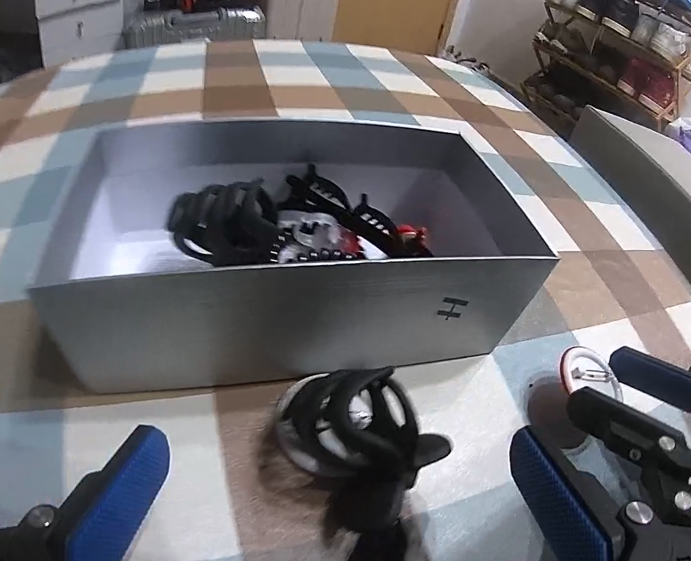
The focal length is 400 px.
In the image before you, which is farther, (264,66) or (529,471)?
(264,66)

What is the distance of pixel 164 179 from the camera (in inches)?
7.01

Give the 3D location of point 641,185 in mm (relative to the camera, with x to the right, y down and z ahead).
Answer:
(345, -120, 370)

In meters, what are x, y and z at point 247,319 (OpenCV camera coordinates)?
(-0.030, 0.012, 0.122)

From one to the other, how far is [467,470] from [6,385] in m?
0.200

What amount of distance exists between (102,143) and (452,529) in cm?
21.9

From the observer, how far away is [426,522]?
0.412ft

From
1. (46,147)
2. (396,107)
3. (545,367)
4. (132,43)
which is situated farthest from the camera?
(132,43)

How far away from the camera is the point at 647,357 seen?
151mm

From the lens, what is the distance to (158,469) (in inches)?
3.65

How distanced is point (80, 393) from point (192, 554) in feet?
0.259

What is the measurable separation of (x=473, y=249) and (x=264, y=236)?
0.101 meters

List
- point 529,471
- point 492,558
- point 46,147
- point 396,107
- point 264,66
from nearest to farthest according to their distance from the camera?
point 529,471, point 492,558, point 46,147, point 396,107, point 264,66

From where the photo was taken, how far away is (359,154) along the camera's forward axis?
0.197 meters

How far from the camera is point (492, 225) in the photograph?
0.178 meters

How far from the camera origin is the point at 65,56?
3.528ft

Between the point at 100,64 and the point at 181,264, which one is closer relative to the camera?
the point at 181,264

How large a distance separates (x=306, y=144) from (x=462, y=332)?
0.112 m

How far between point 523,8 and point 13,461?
235.9 centimetres

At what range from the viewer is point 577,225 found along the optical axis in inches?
11.39

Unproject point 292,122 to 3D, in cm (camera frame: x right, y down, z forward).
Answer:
(-2.4, -7.3, 17.5)

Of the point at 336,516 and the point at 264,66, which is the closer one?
the point at 336,516

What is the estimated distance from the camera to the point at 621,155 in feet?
1.285
